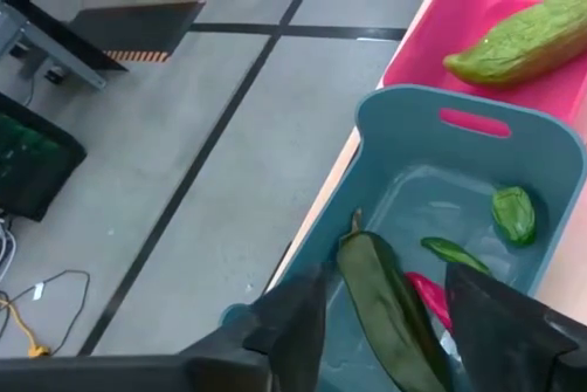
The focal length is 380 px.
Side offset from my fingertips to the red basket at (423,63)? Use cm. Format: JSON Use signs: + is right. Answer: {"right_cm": 4.7}
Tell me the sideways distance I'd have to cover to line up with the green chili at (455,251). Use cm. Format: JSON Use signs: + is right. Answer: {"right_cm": 6.0}
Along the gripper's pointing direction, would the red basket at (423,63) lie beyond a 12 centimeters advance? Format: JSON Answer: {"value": true}
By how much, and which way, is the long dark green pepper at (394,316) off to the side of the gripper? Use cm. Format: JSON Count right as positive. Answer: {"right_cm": 1.6}
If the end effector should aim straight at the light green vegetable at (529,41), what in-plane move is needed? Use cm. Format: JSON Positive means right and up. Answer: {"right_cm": 11.7, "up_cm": 8.0}
